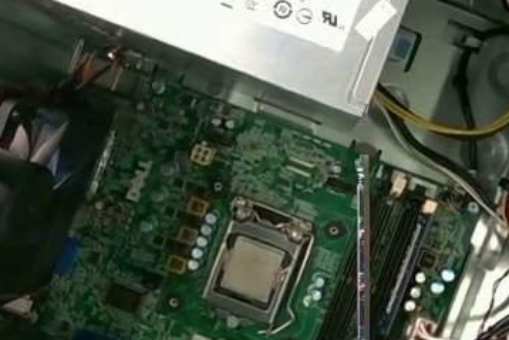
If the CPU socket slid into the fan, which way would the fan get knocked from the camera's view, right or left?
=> Left
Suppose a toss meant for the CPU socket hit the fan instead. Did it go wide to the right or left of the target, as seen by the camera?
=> Left
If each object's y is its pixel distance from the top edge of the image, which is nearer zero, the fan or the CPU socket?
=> The fan
